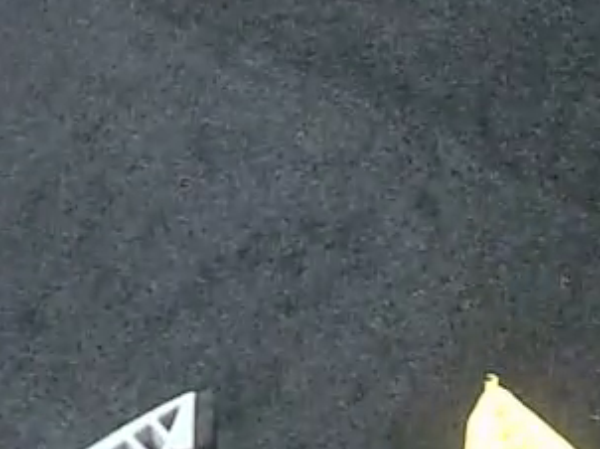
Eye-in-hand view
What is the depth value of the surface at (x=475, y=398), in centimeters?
18.0 centimeters.
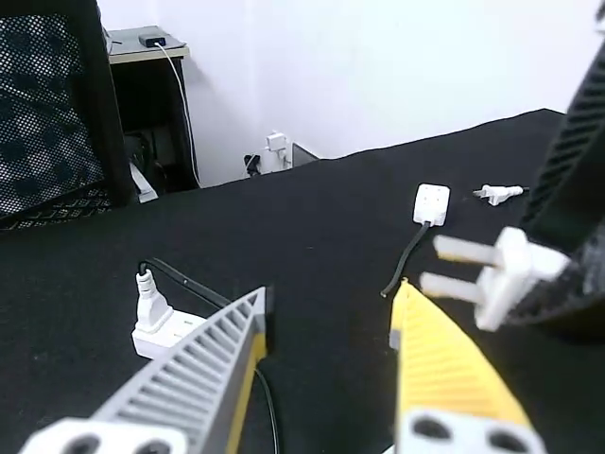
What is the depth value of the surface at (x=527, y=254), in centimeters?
9.8 centimeters.
